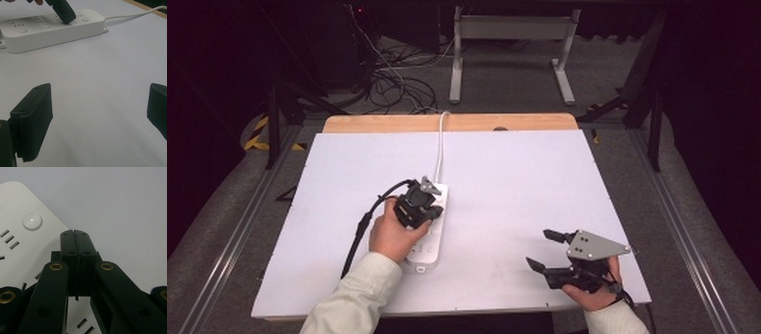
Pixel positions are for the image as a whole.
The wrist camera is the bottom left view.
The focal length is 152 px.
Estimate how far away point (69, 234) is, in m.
0.104
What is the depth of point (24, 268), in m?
0.107
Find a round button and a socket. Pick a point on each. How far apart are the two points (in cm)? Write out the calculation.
Round button: pixel (32, 221), depth ~ 11.5 cm
Socket: pixel (0, 242), depth ~ 11.2 cm
Gap in the image plane ~ 2.8 cm
Depth gap = 11.5 - 11.2 = 0.3 cm
Total distance = sqrt(gap in the image plane**2 + depth gap**2) = sqrt(2.8**2 + 0.3**2) = 2.8 cm
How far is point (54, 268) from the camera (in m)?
0.074
